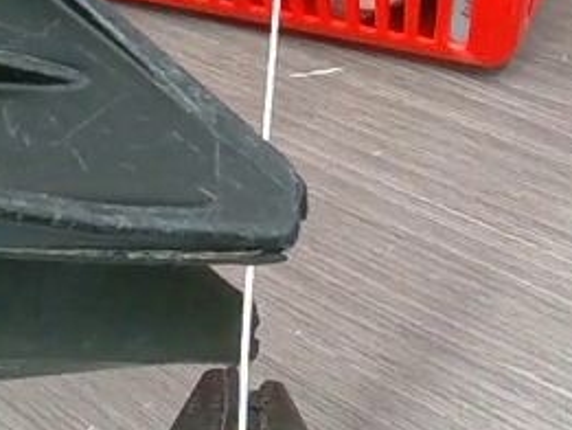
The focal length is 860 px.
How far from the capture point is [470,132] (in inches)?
14.84

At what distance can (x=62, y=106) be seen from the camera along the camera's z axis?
11.6 cm

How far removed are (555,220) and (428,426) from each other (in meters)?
0.103

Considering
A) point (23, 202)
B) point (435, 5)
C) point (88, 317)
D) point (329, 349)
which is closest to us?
point (23, 202)

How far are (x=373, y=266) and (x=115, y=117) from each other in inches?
9.02

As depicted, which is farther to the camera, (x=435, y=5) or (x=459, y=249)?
(x=435, y=5)

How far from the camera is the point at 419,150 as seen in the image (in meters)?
0.374

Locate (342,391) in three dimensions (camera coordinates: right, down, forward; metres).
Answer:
(0.020, 0.063, 0.303)

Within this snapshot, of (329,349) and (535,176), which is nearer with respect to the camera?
(329,349)

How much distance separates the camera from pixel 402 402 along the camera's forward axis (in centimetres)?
29.6

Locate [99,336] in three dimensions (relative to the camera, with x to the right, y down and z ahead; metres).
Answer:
(-0.036, 0.024, 0.164)

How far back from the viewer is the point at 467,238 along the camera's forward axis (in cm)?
34.0

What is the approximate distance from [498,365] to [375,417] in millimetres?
48

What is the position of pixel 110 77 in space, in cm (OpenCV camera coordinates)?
(-2.4, -1.9, 12.0)

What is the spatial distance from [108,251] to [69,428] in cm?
21.3

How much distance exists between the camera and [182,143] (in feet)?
0.387

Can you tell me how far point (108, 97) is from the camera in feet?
0.388

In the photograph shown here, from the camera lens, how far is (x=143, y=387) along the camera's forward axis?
314 millimetres

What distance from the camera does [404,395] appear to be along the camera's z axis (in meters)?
0.298

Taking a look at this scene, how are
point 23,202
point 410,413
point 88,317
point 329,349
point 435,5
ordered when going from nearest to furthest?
point 23,202 < point 88,317 < point 410,413 < point 329,349 < point 435,5

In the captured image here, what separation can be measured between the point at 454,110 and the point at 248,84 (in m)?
0.098

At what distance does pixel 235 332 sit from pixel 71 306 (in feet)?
0.107

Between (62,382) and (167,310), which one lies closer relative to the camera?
(167,310)
